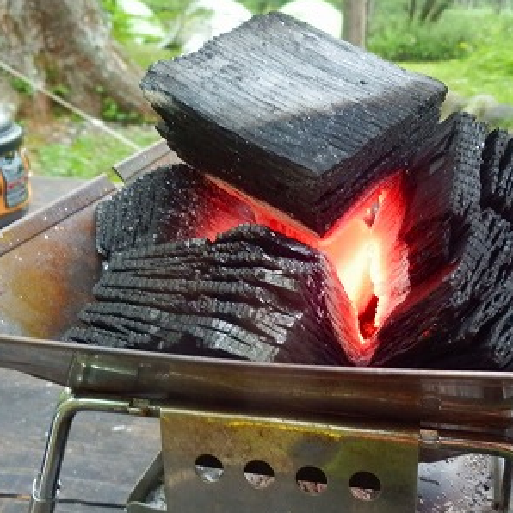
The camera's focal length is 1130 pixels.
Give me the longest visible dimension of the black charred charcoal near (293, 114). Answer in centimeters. 9.3
